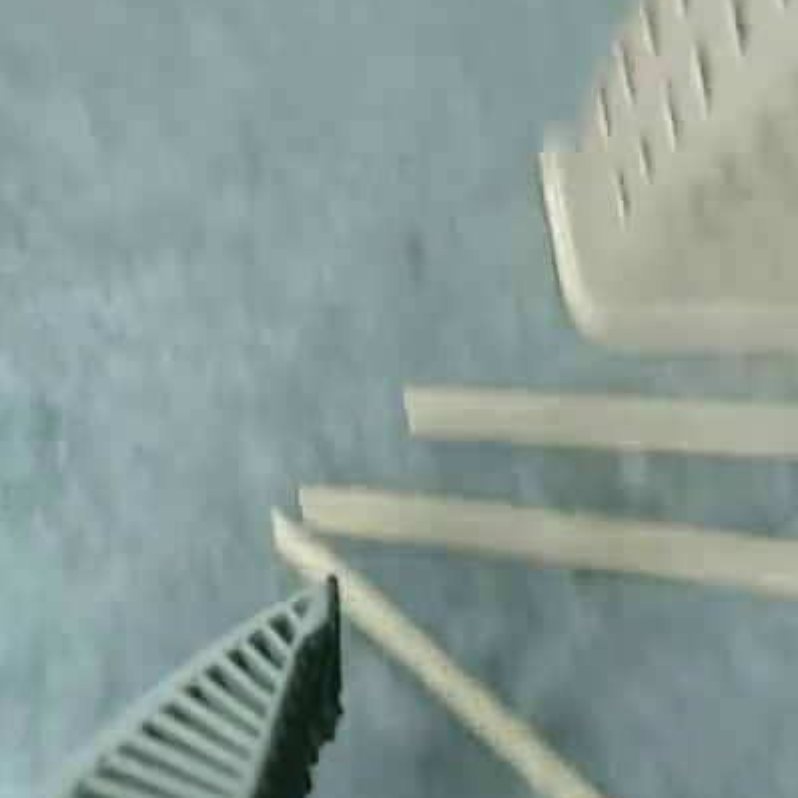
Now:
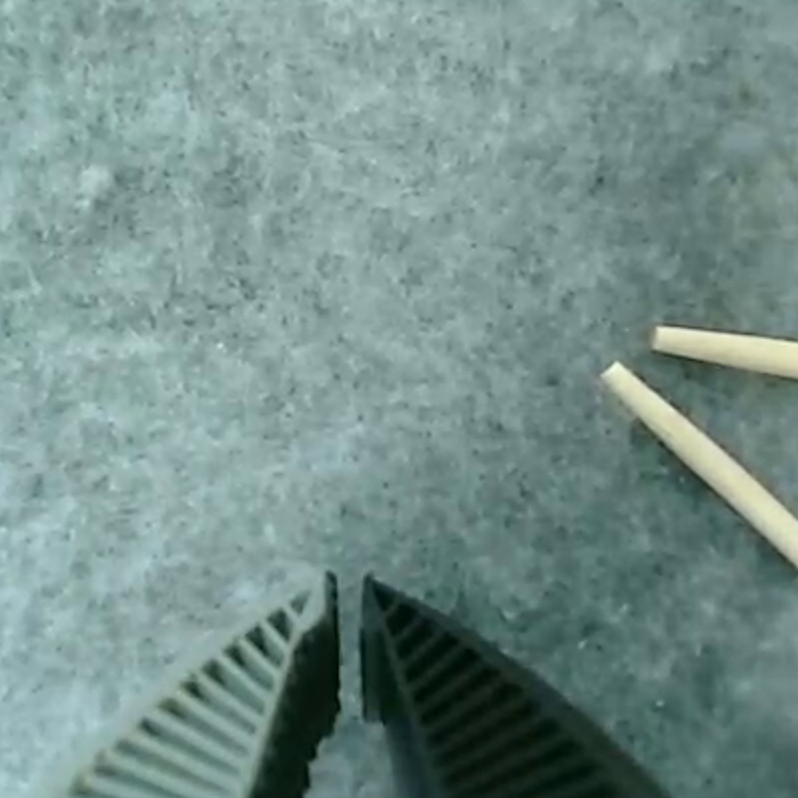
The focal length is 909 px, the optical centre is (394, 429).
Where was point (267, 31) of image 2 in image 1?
[67, 326]
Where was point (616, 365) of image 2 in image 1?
[281, 519]
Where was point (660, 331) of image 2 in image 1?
[306, 498]
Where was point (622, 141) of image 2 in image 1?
[281, 390]
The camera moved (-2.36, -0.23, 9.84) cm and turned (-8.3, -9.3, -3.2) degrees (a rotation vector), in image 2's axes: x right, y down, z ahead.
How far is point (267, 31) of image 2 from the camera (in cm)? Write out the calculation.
Match in image 1: (67, 326)
Lens distortion: small
With the camera's turn undone = (67, 326) rotated by (8.3, 9.3, 3.2) degrees = (229, 183)
Shift in y = 183 - 31 = 152 px
Pixels from centre = 183 - 429 = -246 px
Depth = (focal length * move down - pixels from centre * move ahead) / shift = (909 * (-0.23) - (-246) * 9.84) / 152 = (-209.07 - (-2420.64)) / 152 = 2211.57 / 152 = 14.5 cm
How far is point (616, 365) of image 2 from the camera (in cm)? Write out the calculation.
Match in image 1: (281, 519)
Lens distortion: small
With the camera's turn undone = (281, 519) rotated by (8.3, 9.3, 3.2) degrees = (428, 384)
Shift in x = 428 - 616 = -188 px
Pixels from centre = 428 - 394 = 34 px
Depth = (focal length * move right - pixels from centre * move ahead) / shift = (909 * (-2.36) - 34 * 9.84) / (-188) = (-2145.24 - 334.56) / (-188) = -2479.8 / (-188) = 13.2 cm
